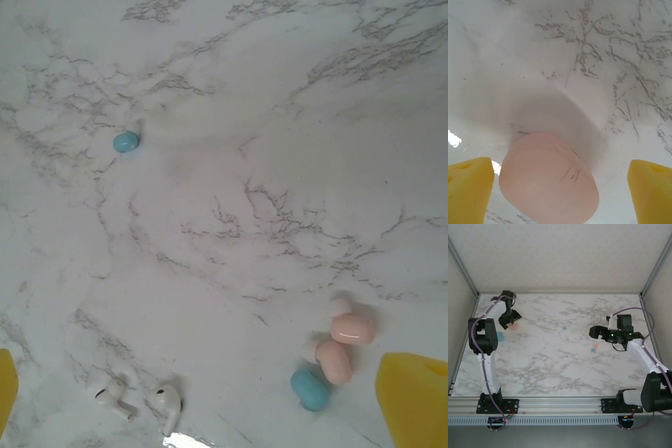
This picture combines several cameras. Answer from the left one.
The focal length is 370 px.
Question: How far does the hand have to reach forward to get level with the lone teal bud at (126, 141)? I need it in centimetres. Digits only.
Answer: 22.3

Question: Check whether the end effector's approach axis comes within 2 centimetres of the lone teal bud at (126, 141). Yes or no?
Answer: No

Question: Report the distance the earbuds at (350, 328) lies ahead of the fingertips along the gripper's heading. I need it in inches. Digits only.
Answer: 2.9

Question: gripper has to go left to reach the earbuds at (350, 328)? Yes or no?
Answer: No

